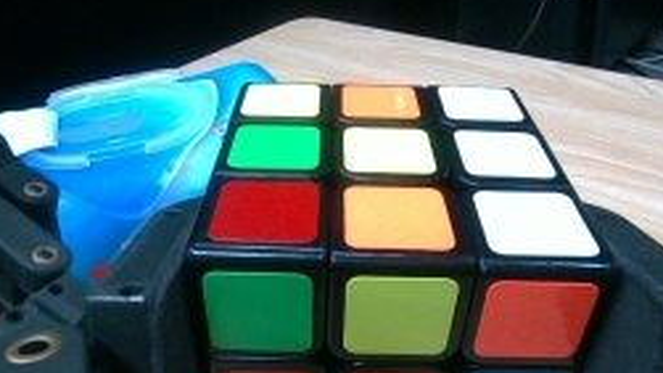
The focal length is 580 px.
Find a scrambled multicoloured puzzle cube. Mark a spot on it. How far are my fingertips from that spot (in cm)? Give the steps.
Where the fingertips would meet: at (369, 247), depth ≈ 11.2 cm
Scrambled multicoloured puzzle cube: at (400, 263), depth ≈ 6.7 cm
Ahead = object depth − fingertip depth = 6.7 − 11.2 = -4.5 cm
Right of the fingertips ≈ 0.0 cm
Down from the fingertips ≈ -0.1 cm
Straight-line distance = √(ahead² + right² + down²) = √((-4.5)² + 0.0² + (-0.1)²) = 4.5 cm
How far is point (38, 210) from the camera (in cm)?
12.5
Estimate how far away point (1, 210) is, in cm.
11.8
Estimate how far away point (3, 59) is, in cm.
90.8
